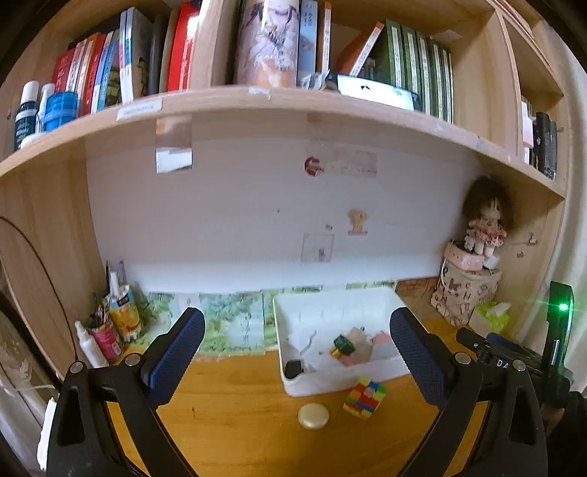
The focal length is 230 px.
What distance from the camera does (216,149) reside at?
1.358ft

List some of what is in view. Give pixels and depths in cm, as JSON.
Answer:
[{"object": "small round tan disc", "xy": [313, 416], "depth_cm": 29.7}, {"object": "dark green block", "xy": [344, 344], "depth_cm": 41.3}, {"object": "doll", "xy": [485, 225], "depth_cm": 47.9}, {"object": "black plug", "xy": [293, 367], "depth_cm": 40.0}, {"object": "white bin", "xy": [317, 316], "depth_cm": 56.7}, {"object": "counter", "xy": [233, 418], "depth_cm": 29.5}]

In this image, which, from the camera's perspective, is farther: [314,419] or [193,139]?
[193,139]

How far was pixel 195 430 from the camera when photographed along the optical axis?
0.258 m

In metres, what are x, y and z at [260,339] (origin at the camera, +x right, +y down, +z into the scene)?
(-0.077, 0.234, 0.497)

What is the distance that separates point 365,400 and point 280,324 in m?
0.295

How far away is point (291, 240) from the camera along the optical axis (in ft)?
1.638

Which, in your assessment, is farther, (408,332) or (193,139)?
(193,139)

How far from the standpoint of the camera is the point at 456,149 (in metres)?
0.487

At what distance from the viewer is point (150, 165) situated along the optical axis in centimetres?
39.6

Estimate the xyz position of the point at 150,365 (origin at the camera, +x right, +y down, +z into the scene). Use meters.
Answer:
(-0.051, 0.045, 0.062)

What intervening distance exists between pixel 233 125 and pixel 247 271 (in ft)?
1.022

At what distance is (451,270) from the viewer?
20.99 inches

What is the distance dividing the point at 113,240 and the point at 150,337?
0.252m

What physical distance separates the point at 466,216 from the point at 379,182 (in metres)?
0.323

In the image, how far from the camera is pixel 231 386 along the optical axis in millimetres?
364

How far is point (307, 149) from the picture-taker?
1.451 feet

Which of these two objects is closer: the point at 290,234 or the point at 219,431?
the point at 219,431
